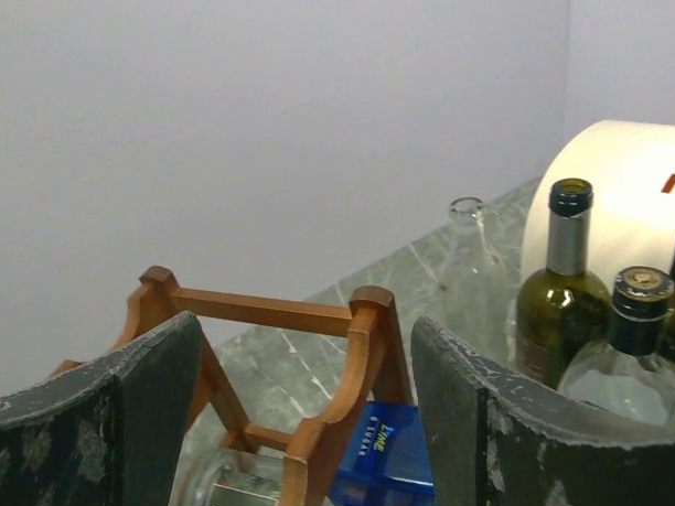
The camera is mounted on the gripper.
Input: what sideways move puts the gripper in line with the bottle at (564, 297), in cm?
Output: 19 cm right
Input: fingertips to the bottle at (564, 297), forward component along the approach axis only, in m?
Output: 0.14 m
